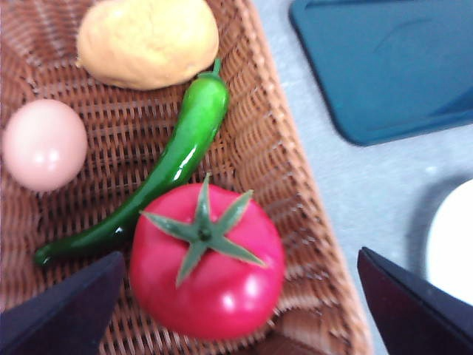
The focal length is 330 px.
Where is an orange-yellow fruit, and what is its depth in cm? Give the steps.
Pixel: (148, 41)
Endpoints: (76, 45), (218, 45)
Span in pixels = 218 - 76 = 142 px
Actual span ≈ 9.1 cm
Depth = focal length * actual span / span in pixels = 330 * 9.1 / 142 = 21.1 cm
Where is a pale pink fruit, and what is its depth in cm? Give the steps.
Pixel: (44, 144)
Endpoints: (45, 99), (45, 191)
Span in pixels = 191 - 99 = 92 px
Actual span ≈ 5.4 cm
Depth = focal length * actual span / span in pixels = 330 * 5.4 / 92 = 19.4 cm
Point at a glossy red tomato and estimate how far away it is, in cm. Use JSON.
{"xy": [208, 262], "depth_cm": 15.2}
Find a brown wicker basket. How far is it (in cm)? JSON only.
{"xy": [295, 178], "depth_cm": 19.6}
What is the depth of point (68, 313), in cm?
9.0
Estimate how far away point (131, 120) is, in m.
0.244
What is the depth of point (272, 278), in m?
0.159
